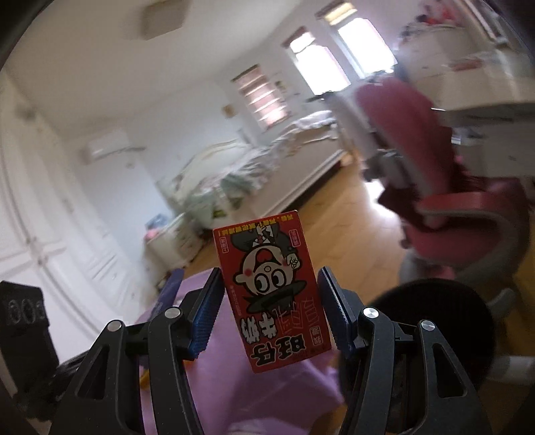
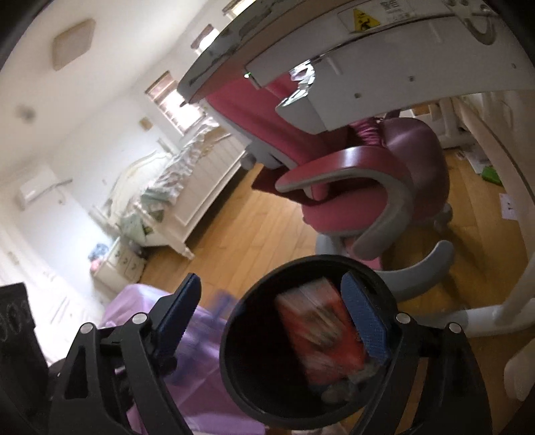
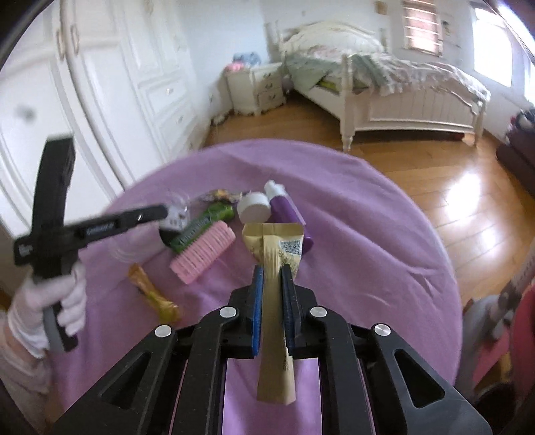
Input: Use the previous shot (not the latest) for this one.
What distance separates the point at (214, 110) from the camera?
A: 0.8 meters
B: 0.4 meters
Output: B: 0.4 meters
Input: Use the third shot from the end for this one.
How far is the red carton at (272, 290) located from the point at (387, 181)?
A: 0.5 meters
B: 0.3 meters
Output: A: 0.5 meters
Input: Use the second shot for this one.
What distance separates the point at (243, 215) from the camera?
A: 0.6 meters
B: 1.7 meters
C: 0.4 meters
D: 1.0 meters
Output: B: 1.7 meters
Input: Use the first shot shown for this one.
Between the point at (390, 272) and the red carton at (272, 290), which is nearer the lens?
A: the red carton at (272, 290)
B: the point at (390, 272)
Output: A: the red carton at (272, 290)
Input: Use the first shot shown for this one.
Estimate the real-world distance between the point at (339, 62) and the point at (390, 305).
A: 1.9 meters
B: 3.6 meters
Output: B: 3.6 meters
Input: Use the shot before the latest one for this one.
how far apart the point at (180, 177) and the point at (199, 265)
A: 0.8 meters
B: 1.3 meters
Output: A: 0.8 meters
